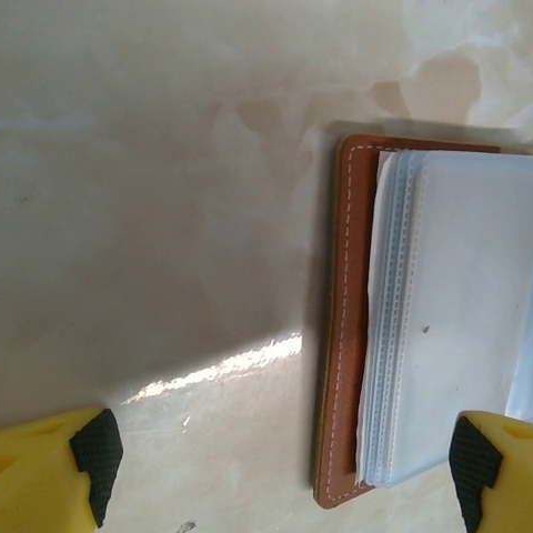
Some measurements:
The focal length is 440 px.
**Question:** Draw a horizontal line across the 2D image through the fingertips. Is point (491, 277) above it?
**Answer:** yes

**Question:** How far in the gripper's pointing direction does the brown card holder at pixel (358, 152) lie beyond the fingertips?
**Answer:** 0.036 meters

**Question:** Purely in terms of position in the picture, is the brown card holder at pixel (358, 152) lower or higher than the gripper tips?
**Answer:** higher

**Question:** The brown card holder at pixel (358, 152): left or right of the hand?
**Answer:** right

